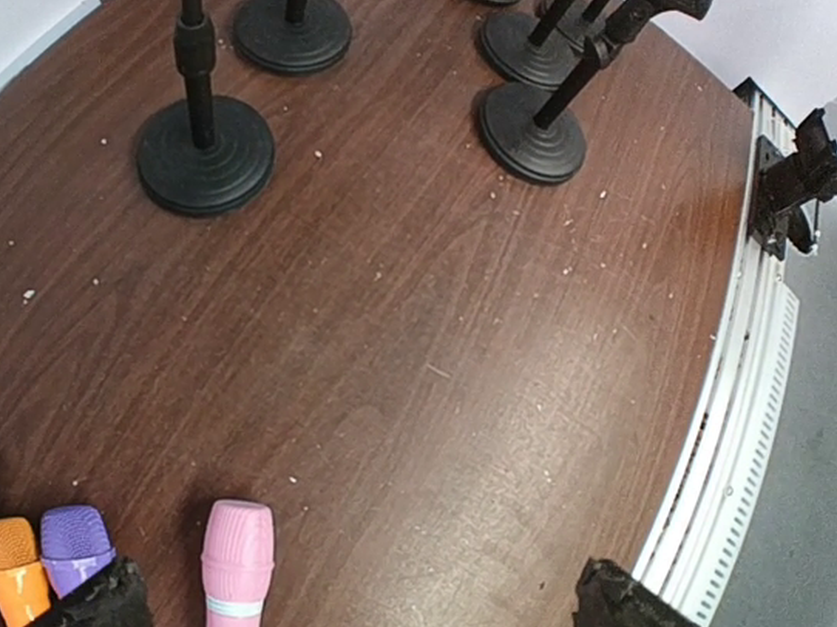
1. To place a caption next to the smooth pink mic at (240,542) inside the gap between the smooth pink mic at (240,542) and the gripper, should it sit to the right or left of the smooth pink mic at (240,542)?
right
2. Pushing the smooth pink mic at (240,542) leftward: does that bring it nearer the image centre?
no
